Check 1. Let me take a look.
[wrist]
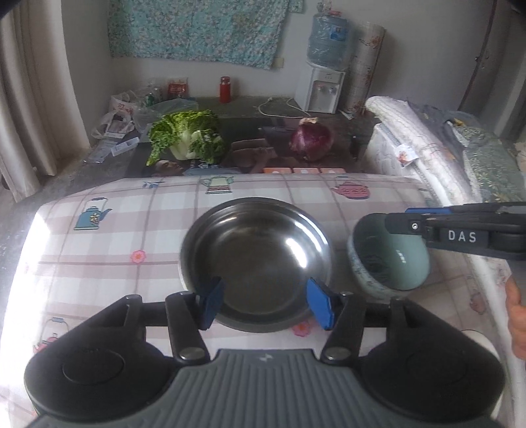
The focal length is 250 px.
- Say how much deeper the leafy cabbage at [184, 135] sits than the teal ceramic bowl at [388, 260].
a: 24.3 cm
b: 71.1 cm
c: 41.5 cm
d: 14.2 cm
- d
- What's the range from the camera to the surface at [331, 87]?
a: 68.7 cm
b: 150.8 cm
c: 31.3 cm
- b
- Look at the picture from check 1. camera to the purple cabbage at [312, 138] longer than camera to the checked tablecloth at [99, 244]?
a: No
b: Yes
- b
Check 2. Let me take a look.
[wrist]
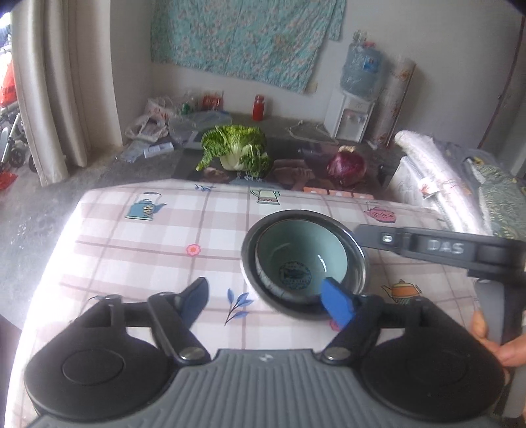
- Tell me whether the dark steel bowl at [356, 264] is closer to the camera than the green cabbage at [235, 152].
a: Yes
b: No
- a
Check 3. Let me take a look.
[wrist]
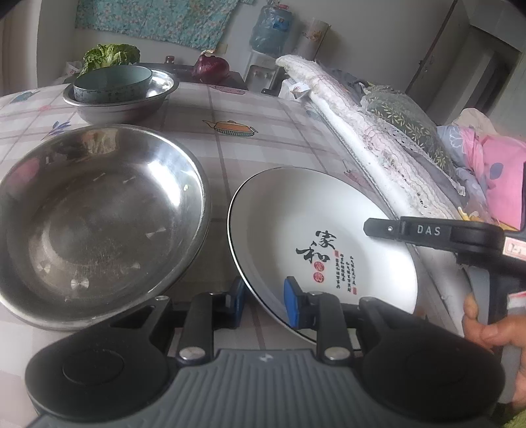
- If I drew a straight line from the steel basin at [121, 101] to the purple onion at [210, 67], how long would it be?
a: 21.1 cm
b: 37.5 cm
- b
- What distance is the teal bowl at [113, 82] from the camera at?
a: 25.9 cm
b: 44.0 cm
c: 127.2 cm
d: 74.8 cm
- a
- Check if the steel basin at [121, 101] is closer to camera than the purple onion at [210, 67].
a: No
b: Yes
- b
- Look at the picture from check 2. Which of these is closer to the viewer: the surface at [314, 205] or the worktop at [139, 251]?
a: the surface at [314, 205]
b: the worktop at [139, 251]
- b
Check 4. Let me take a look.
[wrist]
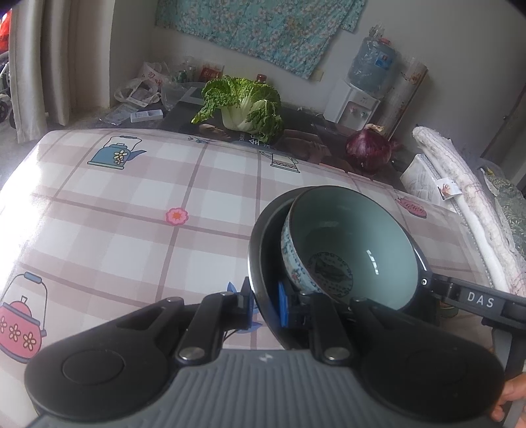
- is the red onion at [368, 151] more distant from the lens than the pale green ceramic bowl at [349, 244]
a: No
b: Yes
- b
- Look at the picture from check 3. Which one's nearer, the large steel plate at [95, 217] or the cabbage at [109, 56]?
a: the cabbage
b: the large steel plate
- b
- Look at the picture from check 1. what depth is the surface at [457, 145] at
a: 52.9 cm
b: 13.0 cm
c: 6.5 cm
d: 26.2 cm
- a
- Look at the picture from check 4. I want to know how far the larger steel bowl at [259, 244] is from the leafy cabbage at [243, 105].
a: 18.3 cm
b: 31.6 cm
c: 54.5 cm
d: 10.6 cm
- b
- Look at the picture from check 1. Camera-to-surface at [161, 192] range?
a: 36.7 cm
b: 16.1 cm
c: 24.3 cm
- a
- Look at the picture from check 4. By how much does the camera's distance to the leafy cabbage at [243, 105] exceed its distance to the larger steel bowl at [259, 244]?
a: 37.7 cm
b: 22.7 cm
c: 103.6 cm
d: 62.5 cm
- b
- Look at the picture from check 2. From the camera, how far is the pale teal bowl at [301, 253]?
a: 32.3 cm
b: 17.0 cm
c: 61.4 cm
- a
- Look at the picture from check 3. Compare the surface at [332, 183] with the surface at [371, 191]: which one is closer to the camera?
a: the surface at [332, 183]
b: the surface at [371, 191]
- a
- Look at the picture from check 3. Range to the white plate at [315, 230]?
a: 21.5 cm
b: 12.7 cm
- a
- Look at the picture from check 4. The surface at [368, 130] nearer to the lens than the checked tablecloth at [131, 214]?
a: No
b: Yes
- a
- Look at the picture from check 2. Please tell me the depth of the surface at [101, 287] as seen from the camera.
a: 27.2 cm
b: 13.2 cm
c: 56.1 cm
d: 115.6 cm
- a
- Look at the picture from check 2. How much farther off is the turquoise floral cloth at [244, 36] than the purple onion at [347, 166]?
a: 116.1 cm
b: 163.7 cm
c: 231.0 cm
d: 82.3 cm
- d
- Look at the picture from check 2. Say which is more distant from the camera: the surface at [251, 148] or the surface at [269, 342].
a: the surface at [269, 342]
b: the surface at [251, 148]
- b
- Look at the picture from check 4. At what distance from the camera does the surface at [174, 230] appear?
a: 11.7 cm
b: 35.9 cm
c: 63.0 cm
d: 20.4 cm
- d
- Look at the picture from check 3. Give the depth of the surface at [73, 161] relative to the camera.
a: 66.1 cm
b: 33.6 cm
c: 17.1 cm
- c
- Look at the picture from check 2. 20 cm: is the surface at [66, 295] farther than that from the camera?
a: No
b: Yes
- b
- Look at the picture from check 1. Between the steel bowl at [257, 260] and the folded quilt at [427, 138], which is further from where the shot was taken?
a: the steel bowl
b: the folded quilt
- b
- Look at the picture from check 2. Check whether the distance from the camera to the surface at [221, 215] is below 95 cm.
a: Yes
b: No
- a
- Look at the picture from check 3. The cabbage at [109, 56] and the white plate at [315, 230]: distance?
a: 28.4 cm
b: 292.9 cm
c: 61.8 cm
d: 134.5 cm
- c
